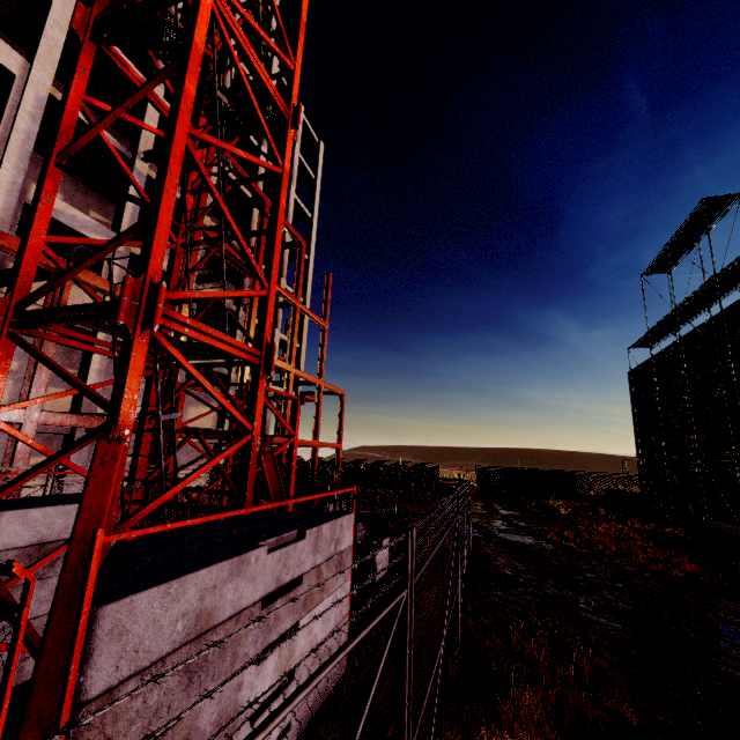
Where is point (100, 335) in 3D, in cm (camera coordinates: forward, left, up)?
(1460, 1065, 135)

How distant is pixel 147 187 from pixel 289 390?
40.1 ft

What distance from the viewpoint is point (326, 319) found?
25.6 meters

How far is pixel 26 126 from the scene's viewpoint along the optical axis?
12422 millimetres

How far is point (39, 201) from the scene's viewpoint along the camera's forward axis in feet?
17.2

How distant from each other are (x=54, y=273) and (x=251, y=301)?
8524 mm

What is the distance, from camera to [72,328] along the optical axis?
14.4 metres

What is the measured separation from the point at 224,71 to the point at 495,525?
20857 mm

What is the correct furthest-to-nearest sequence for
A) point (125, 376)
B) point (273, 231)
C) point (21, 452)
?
point (21, 452), point (273, 231), point (125, 376)

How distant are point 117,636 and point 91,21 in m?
8.69

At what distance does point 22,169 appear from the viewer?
12297 millimetres

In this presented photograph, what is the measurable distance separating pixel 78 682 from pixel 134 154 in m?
20.2

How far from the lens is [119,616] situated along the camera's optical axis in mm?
2346

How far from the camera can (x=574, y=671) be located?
5.93 meters

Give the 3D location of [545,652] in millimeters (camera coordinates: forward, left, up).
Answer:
(6277, -2972, -4796)

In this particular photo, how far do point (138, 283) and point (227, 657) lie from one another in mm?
3852

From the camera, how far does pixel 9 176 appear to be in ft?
39.3

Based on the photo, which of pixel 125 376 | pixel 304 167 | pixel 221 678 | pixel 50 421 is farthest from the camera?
pixel 304 167

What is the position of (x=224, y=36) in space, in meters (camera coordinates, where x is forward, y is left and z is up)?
(5.64, 2.21, 5.09)

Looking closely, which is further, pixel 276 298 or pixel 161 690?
pixel 276 298

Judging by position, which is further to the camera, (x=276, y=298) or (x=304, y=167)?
(x=304, y=167)

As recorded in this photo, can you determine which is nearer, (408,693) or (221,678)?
(408,693)

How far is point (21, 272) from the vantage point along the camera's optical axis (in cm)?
500
